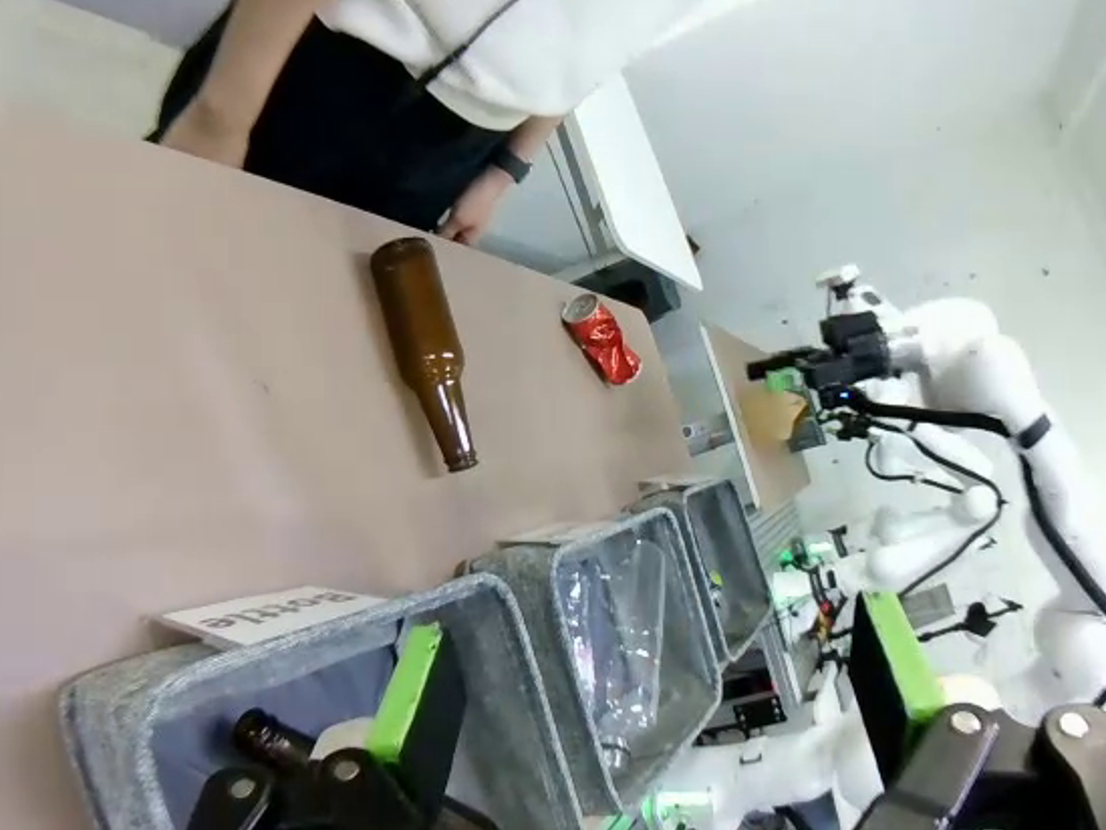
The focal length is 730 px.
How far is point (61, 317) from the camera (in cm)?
31.9
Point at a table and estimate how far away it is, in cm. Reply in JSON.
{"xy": [107, 319], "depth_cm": 34.7}
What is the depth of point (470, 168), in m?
0.760
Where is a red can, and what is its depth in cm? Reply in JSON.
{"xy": [601, 339], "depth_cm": 90.4}
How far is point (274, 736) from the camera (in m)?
0.328
